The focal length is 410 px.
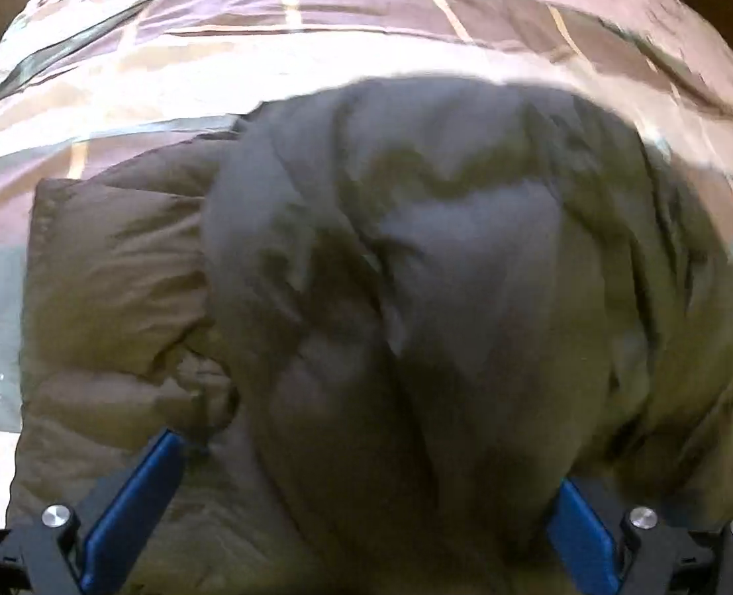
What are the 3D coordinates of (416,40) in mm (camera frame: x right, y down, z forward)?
(59, -292, 392)

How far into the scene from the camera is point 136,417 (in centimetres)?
16.1

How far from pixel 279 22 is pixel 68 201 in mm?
331

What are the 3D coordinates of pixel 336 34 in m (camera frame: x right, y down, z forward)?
(-0.030, -0.290, 0.379)

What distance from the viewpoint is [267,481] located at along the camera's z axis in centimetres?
16.0

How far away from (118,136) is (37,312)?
20.7 centimetres

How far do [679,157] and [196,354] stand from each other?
22.14 inches

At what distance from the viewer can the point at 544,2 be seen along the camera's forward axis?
51.0cm

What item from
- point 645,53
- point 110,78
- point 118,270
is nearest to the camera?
point 118,270

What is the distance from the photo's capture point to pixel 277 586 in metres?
0.148

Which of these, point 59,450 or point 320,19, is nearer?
point 59,450

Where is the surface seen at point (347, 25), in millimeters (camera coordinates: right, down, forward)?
(-18, -315, 392)

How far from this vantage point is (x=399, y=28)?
40.3 centimetres

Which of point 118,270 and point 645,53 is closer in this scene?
point 118,270

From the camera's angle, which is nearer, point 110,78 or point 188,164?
point 188,164

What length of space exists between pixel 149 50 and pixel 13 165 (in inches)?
7.74

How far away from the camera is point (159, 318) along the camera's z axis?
17.5 centimetres

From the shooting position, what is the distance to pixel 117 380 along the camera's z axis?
0.546 ft

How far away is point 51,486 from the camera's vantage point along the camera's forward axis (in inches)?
5.55

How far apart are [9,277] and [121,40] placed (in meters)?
0.326

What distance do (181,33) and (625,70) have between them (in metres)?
0.617

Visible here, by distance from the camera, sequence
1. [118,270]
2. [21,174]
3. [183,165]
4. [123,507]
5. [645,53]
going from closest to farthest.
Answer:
[123,507] → [118,270] → [183,165] → [21,174] → [645,53]

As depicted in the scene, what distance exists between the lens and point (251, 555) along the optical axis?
0.490ft
